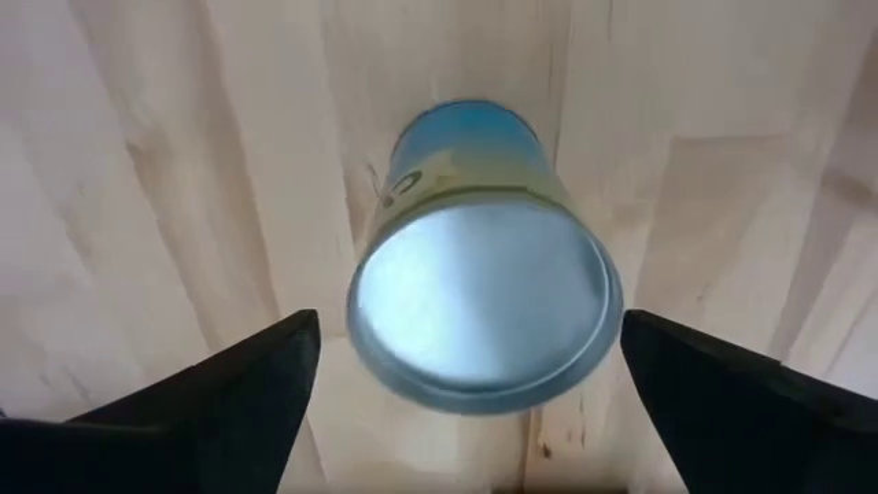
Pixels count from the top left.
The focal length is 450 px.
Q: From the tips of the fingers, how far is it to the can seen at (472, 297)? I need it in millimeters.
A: 7 mm.
